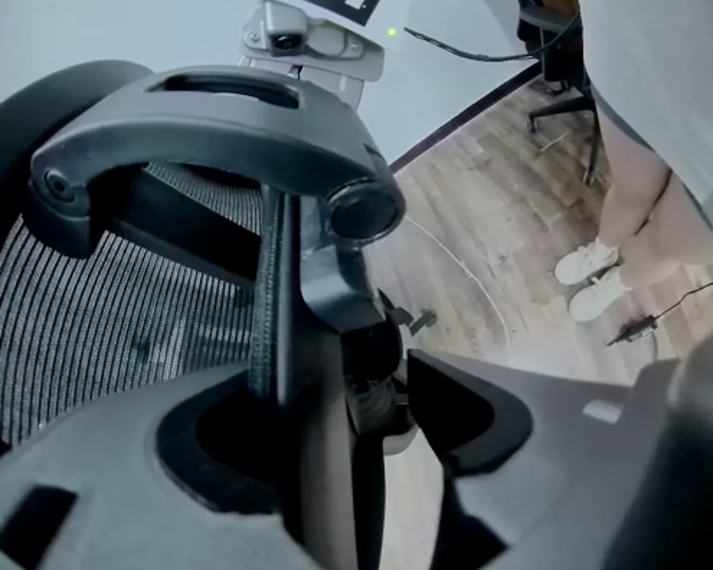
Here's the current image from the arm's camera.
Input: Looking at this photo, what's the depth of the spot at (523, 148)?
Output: 790 mm
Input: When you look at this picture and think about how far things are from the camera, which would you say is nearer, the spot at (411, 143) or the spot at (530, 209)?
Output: The spot at (530, 209)
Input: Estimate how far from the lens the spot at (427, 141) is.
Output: 1093 mm
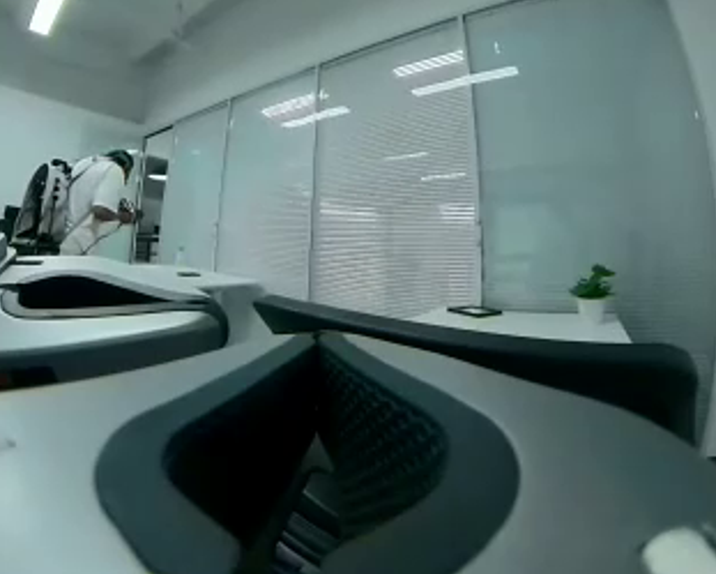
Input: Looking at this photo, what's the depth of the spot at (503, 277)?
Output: 1681 mm
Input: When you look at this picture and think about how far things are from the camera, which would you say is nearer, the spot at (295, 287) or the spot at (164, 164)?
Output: The spot at (295, 287)
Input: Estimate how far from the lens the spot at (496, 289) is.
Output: 1706 mm
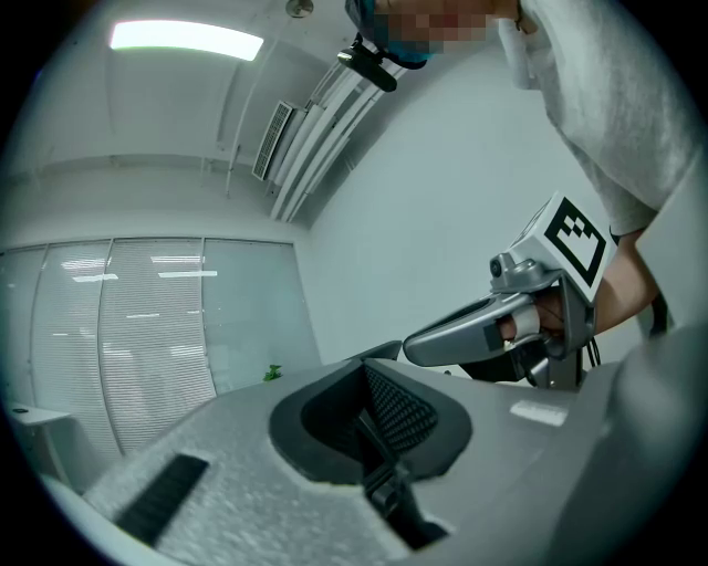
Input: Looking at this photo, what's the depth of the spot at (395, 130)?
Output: 796 mm
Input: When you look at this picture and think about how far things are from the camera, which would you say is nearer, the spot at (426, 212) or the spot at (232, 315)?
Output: The spot at (426, 212)
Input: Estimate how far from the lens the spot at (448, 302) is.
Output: 699 mm
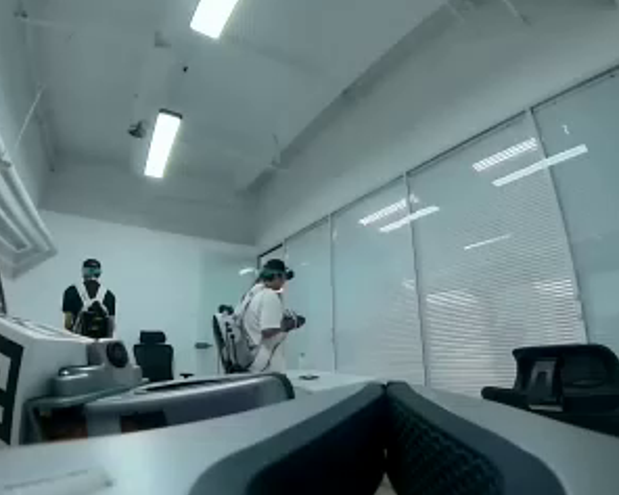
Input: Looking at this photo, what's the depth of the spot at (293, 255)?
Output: 3882 mm
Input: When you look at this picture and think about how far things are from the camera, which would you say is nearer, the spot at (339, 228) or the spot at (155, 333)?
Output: The spot at (339, 228)
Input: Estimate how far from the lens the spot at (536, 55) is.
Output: 1456 mm
